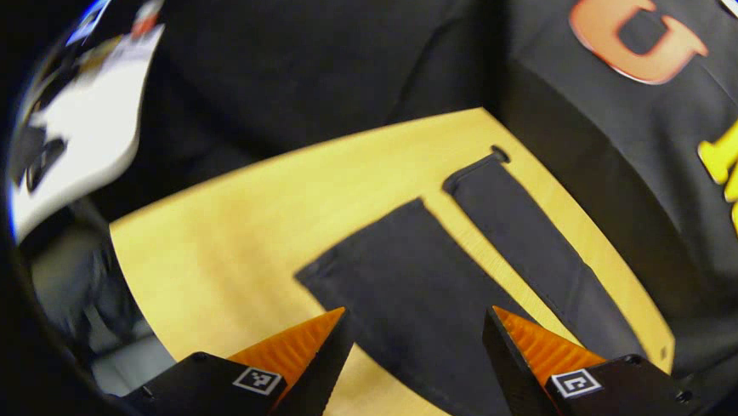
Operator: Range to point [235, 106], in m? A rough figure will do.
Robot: 0.58m
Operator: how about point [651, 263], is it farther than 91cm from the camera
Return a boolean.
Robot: false
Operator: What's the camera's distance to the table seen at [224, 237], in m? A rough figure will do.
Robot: 0.28m
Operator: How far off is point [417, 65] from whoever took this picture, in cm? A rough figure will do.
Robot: 62cm
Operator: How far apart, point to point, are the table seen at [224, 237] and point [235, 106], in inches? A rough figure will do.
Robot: 19in
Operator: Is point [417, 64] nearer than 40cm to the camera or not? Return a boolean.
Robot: false
